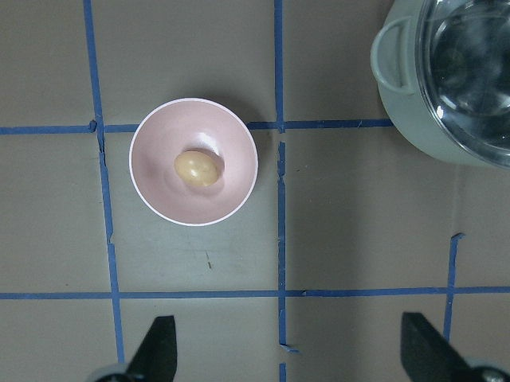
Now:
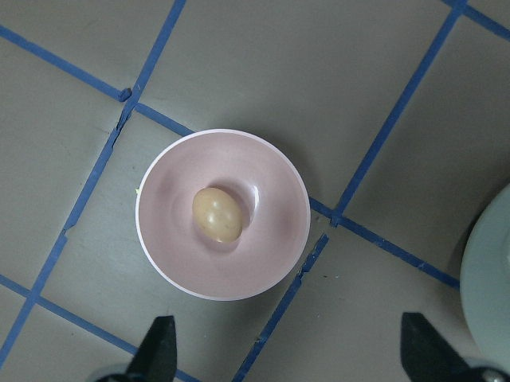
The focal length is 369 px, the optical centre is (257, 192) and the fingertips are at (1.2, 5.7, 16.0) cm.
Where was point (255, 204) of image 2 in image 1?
[218, 147]
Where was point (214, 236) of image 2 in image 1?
[201, 183]
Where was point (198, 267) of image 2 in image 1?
[203, 209]
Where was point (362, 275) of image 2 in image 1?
[324, 154]
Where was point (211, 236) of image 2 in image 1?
[199, 184]
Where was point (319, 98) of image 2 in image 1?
[220, 50]
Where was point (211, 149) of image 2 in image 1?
[166, 127]
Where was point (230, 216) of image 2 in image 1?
[204, 163]
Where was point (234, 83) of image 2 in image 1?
[157, 75]
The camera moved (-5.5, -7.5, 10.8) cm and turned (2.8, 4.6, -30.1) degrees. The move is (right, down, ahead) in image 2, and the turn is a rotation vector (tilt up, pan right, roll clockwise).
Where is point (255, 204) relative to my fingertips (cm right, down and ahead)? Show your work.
Match in image 1: (218, 147)
Lens distortion: small
Without the rotation = (218, 147) rotated by (-2.8, -4.6, 30.1) degrees = (213, 143)
Disparity in y = 143 - 204 = -61 px
Pixels from centre = 143 - 192 = -49 px
Depth = (focal length * move down - pixels from centre * move ahead) / disparity = (369 * (-7.5) - (-49) * 10.8) / (-61) = (-2767.5 - (-529.2)) / (-61) = -2238.3 / (-61) = 36.7 cm
Right of the camera = (x - centre x) * depth / focal length = (255 - 257) * 36.7 / 369 = -0.2 cm
Down from the camera = (y - centre y) * depth / focal length = (204 - 192) * 36.7 / 369 = 1.2 cm
Offset = (right, down, depth) - fingertips = (-0.2, 1.2, 36.7) - (1.2, 5.7, 16.0) = (-1.4, -4.5, 20.7) cm
Would closing now pinch that exact spot? no
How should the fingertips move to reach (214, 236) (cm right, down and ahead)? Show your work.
Match in image 1: (201, 183)
Lens distortion: small
Without the rotation = (201, 183) rotated by (-2.8, -4.6, 30.1) degrees = (179, 165)
Disparity in y = 165 - 236 = -71 px
Pixels from centre = 165 - 192 = -27 px
Depth = (focal length * move down - pixels from centre * move ahead) / disparity = (369 * (-7.5) - (-27) * 10.8) / (-71) = (-2767.5 - (-291.6)) / (-71) = -2475.9 / (-71) = 34.9 cm
Right of the camera = (x - centre x) * depth / focal length = (214 - 257) * 34.9 / 369 = -4.1 cm
Down from the camera = (y - centre y) * depth / focal length = (236 - 192) * 34.9 / 369 = 4.2 cm
Offset = (right, down, depth) - fingertips = (-4.1, 4.2, 34.9) - (1.2, 5.7, 16.0) = (-5.3, -1.5, 18.9) cm
Would closing now pinch that exact spot? no
